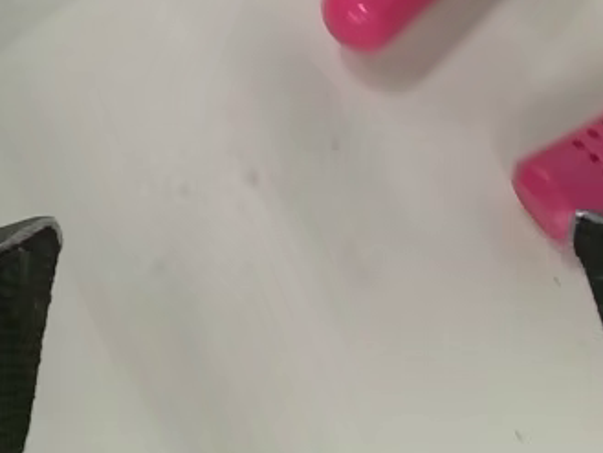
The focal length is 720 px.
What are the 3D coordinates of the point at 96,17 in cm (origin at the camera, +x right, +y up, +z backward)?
(-5.8, 5.9, -19.5)

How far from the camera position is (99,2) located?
0.642 ft

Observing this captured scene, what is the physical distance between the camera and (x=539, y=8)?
0.618 feet

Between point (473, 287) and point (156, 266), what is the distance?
7.6cm

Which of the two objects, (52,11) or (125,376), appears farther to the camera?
(52,11)

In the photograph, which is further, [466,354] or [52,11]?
[52,11]

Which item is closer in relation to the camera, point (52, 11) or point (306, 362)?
point (306, 362)

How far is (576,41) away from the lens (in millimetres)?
185

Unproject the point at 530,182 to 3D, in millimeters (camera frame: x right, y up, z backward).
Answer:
(52, 10, -168)

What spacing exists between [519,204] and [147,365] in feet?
0.315

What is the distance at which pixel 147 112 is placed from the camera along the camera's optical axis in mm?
187

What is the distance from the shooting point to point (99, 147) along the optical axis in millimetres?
185

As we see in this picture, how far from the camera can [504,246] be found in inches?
6.76

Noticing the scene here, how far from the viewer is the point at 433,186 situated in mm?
177

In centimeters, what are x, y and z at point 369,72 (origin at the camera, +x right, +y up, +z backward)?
(1.8, 4.0, -18.6)

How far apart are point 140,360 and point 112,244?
0.030 m

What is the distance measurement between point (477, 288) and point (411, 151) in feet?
0.121

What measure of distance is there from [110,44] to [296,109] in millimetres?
55

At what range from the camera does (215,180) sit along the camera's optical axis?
181 millimetres

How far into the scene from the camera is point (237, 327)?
0.562 feet

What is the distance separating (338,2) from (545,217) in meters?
0.072
